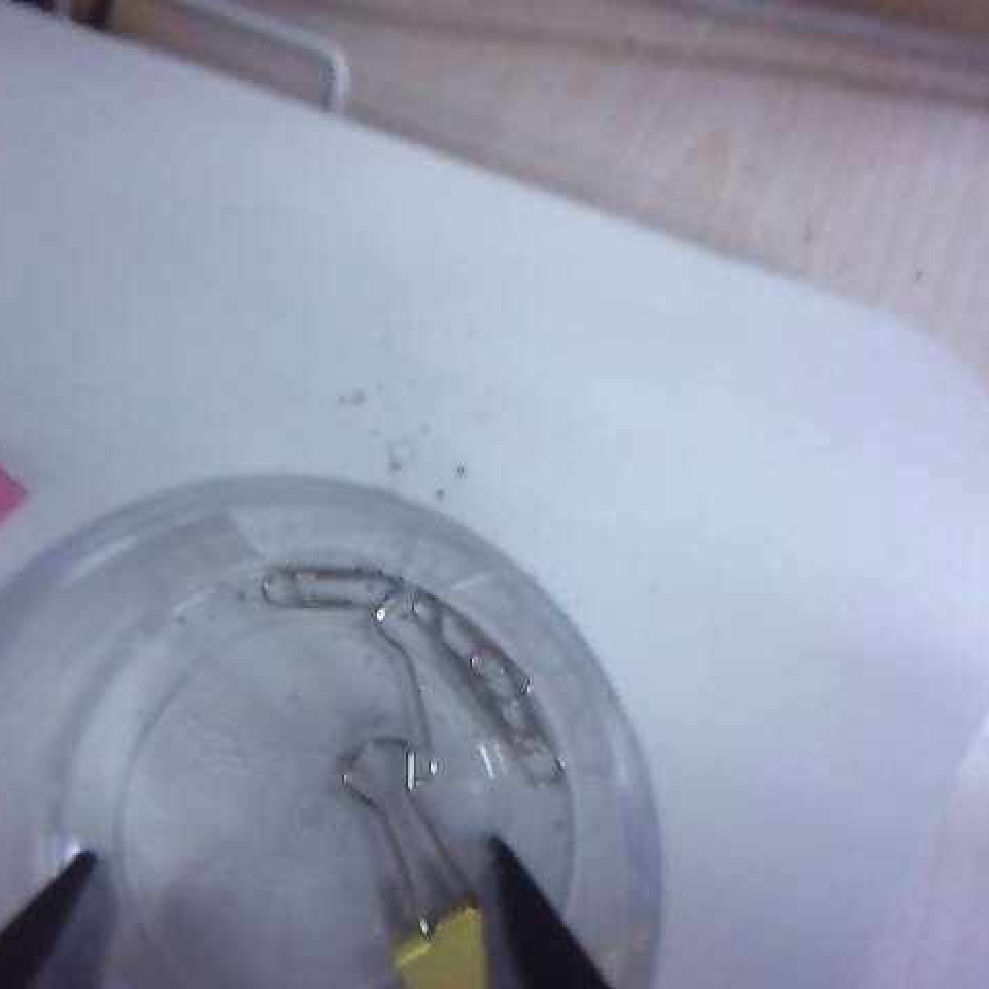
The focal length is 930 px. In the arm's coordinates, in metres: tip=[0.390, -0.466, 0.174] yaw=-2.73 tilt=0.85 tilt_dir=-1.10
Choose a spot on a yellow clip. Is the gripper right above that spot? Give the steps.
Yellow clip: pixel (431, 957)
Going straight down, the gripper lands at: (365, 851)
Error right in the picture ≈ 0.012 m
Error up in the picture ≈ -0.017 m
Picture right, in the arm's axes = (cos(yaw), sin(yaw)) = (cos(-2.73), sin(-2.73)) = (-0.916, -0.400)
Picture up, in the arm's axes = (-sin(yaw), cos(yaw)) = (0.400, -0.916)
Move = error right × picture right + error up × picture up = 0.012 × (-0.916, -0.400) + (-0.017) × (0.400, -0.916) = (-0.018, 0.011) m
Target = tip + move = (0.390, -0.466) + (-0.018, 0.011) = (0.372, -0.455) m
Length of the move = √((-0.018)² + 0.011²) = 0.021 m
Lined up (within 0.02 m)? 0.021 ≥ 0.02, so no
